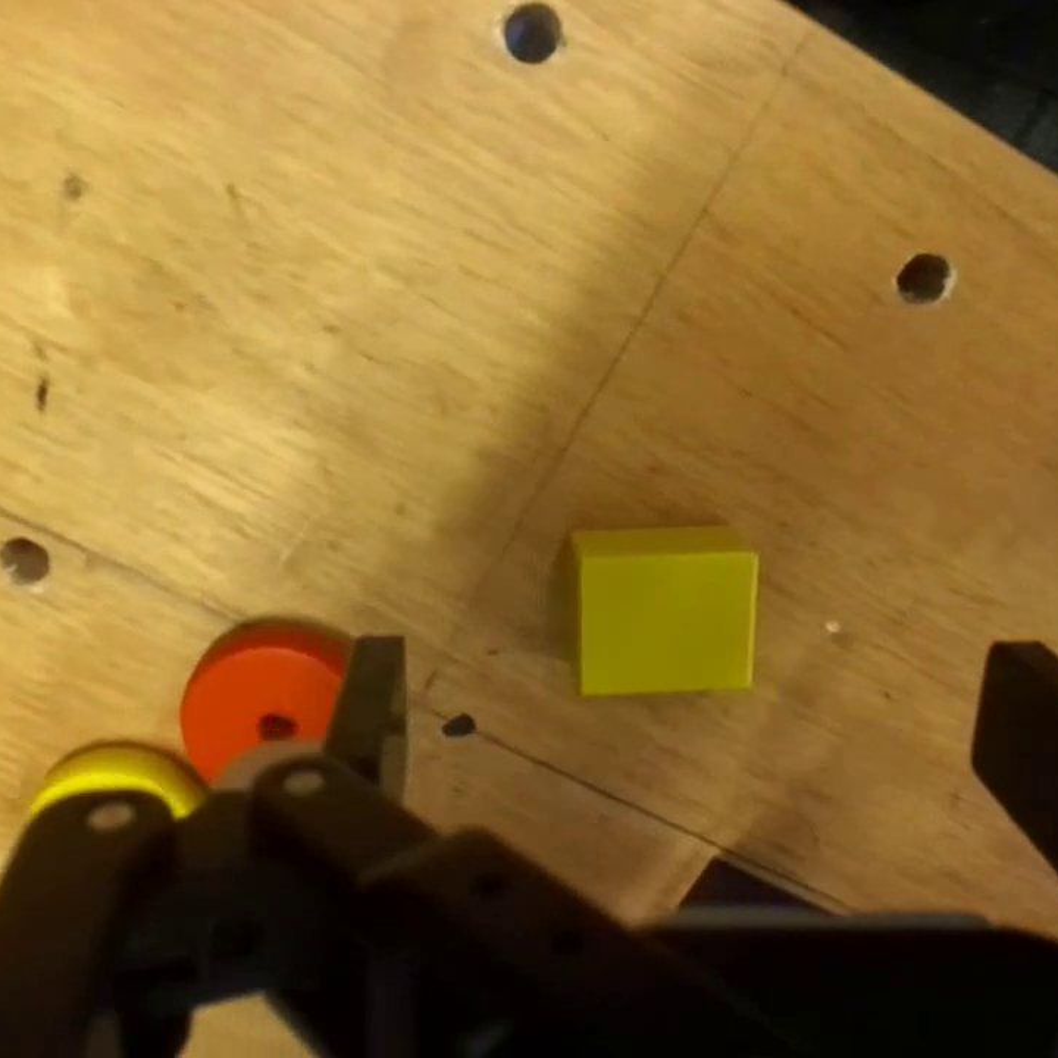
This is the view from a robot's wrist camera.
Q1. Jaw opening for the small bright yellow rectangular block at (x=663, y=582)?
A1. 3.1 centimeters

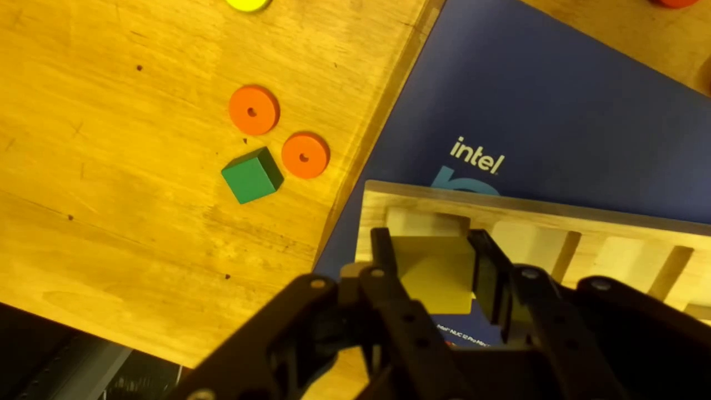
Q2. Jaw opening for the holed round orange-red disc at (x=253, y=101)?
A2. 3.7 centimeters

